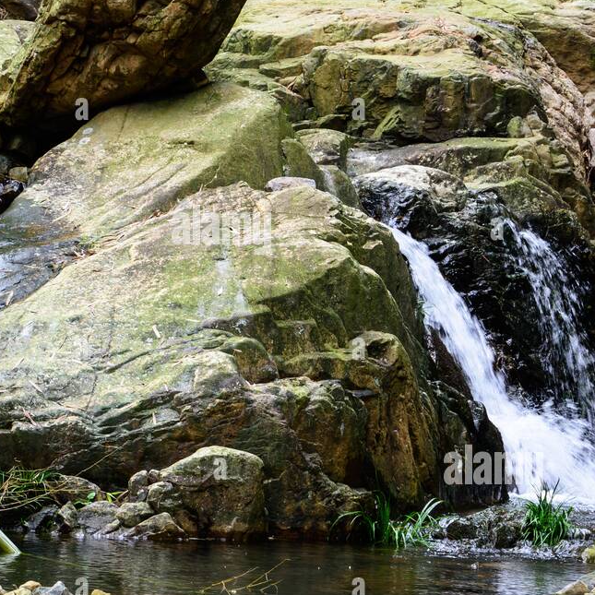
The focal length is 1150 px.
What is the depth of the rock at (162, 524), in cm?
591.4
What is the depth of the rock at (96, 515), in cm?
607.0
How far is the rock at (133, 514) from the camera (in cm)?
597.7
